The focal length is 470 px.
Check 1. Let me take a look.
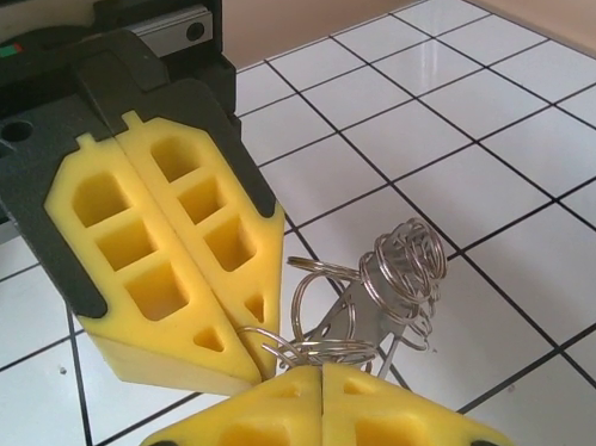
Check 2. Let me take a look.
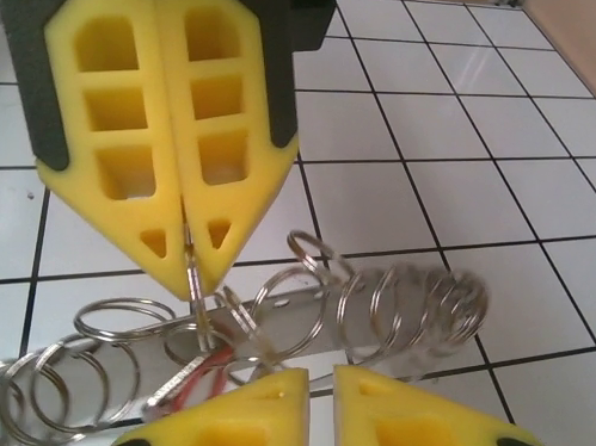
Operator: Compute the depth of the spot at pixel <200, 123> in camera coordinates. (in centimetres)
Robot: 9.4
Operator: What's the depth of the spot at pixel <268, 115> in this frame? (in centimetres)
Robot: 9.7
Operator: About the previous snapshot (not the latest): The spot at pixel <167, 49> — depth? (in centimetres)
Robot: 13.9
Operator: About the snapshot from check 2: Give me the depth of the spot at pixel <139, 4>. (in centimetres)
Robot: 8.8
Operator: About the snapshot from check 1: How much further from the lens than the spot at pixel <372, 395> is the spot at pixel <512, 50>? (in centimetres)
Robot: 48.1
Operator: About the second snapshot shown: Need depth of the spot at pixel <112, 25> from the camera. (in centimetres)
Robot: 8.9
